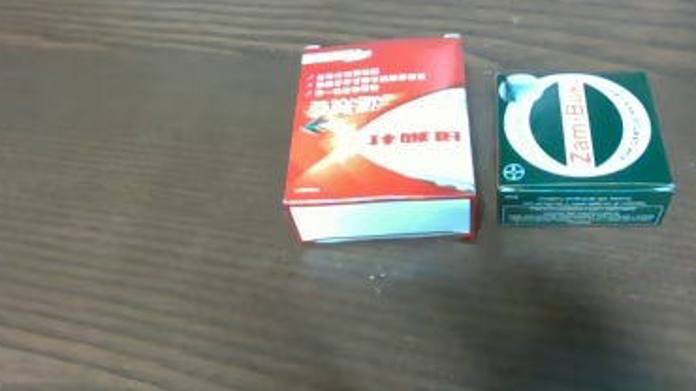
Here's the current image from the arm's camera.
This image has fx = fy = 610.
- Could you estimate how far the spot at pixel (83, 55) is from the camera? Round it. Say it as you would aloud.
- thirty-five centimetres
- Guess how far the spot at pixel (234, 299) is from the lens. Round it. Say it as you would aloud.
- twenty-four centimetres
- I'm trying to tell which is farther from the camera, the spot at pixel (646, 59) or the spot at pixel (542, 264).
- the spot at pixel (646, 59)
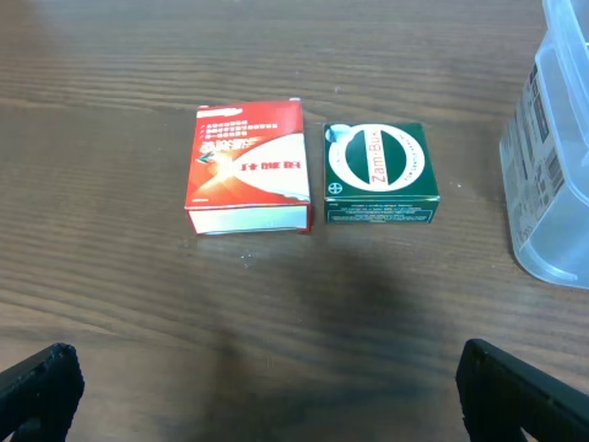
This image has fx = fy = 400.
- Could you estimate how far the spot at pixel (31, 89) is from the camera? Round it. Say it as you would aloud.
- thirty-four centimetres
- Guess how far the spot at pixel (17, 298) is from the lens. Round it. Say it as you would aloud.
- twenty-two centimetres
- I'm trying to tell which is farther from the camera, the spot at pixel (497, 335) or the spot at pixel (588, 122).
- the spot at pixel (497, 335)
